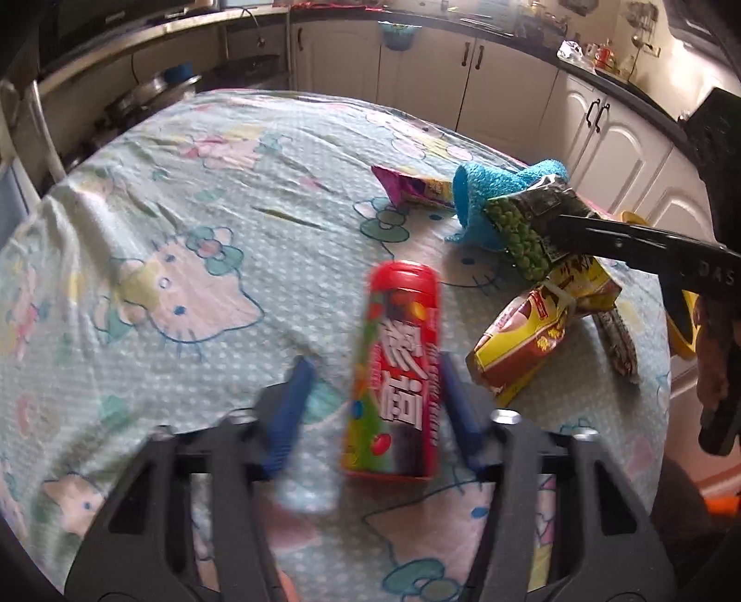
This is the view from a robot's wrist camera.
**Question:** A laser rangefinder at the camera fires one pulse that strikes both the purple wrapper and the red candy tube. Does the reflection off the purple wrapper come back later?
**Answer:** yes

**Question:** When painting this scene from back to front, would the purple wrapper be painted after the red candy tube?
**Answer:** no

